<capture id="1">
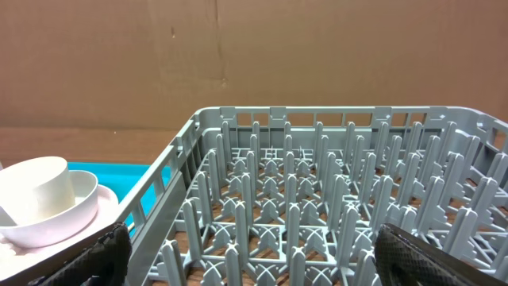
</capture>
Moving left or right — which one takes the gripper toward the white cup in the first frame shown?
Left
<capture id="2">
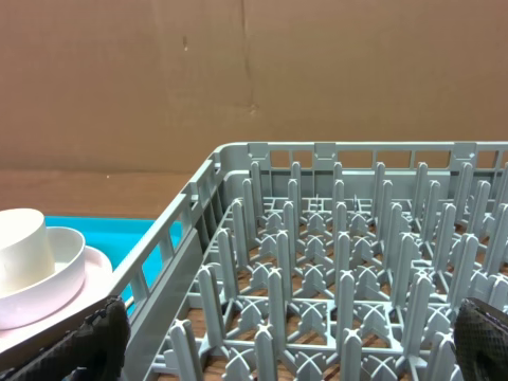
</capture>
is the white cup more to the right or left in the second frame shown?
Left
